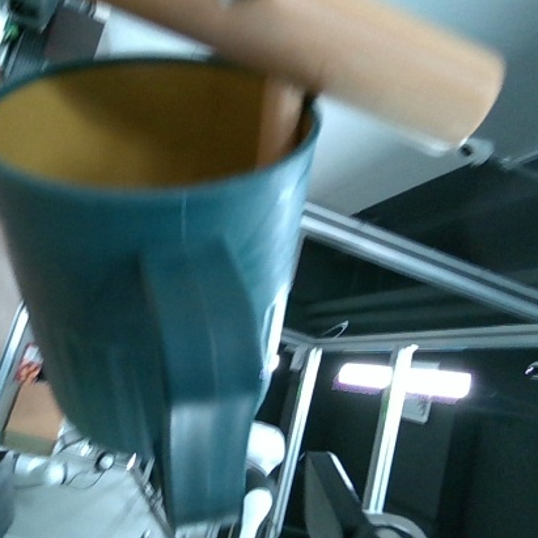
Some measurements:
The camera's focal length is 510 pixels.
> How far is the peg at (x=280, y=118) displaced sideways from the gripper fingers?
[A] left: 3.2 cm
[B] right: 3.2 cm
[B] right: 3.2 cm
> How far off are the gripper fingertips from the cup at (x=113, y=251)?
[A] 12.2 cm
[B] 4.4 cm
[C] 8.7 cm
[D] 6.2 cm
[C] 8.7 cm
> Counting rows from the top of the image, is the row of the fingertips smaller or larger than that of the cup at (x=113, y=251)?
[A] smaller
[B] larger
[B] larger
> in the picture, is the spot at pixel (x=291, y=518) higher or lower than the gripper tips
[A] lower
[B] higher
[A] lower
